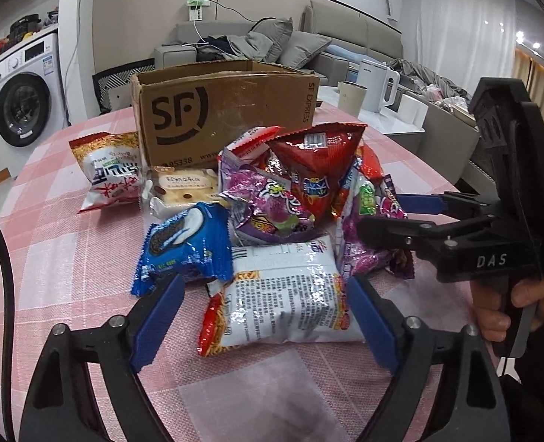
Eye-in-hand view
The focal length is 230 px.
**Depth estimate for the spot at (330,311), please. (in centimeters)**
Approx. 13.0 centimeters.

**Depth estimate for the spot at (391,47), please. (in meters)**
Approx. 2.473 meters.

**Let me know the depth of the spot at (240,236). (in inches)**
Approx. 6.4 inches.

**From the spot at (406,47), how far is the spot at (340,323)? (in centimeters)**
Approx. 428.5 centimeters.

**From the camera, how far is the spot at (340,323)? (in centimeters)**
Approx. 13.1 centimeters.

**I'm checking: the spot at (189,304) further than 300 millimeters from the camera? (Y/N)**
N.

